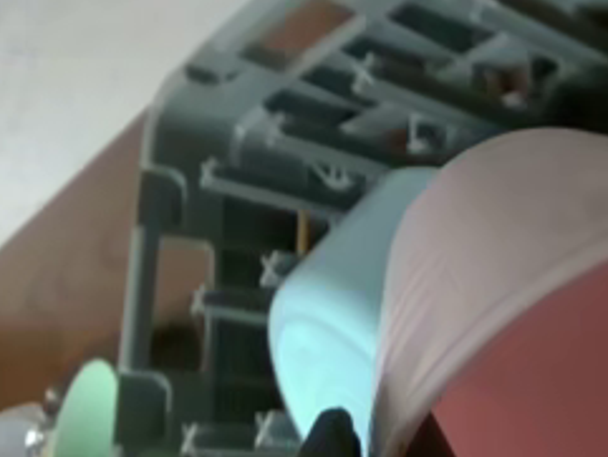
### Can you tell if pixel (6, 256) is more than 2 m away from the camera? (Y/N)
N

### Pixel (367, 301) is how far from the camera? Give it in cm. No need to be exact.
I'd say 19 cm.

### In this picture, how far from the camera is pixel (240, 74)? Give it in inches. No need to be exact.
Close to 14 in.

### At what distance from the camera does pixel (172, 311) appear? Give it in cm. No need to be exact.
About 39 cm.

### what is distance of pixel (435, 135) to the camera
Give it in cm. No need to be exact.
Pixel (435, 135) sits about 35 cm away.

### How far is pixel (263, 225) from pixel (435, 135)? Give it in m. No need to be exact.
Roughly 0.11 m.

